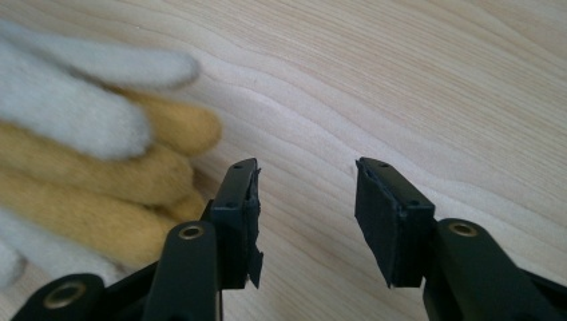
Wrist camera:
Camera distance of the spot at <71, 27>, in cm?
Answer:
19.6cm
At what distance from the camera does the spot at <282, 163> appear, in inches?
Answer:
6.1in
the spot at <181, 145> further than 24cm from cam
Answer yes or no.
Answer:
no
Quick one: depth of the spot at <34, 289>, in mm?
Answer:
141mm
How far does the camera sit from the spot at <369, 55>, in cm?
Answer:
17.3cm
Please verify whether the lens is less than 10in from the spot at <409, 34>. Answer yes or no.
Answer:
yes
